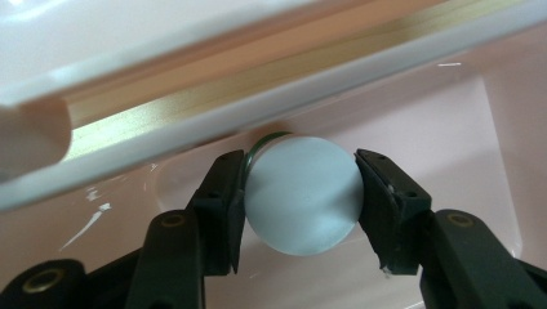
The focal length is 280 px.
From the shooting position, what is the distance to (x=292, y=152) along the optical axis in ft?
0.30

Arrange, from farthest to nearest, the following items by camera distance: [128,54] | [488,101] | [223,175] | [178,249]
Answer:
[488,101] > [128,54] > [223,175] > [178,249]

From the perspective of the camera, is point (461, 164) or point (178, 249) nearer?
point (178, 249)

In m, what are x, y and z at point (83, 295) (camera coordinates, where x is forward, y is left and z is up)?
(0.057, 0.039, -0.029)

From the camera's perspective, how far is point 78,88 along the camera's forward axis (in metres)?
0.14

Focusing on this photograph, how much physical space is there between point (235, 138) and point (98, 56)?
8.2 cm

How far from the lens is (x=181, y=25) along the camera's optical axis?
144mm

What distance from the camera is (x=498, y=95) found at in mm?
162

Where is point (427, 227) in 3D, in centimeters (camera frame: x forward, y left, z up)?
(7.2, -4.0, -1.9)

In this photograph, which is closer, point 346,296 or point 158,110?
point 158,110

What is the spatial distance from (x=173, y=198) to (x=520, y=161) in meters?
0.20

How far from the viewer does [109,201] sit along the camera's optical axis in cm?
15.4

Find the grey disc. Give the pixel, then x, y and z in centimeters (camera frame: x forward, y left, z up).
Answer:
(303, 196), at (9.1, -1.0, -1.4)

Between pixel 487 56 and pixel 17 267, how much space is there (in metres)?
0.29

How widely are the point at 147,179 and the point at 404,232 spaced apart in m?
0.13

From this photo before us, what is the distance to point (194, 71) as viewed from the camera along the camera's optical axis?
14.4 cm

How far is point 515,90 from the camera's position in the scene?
0.505 ft

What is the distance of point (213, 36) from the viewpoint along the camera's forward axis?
145 millimetres
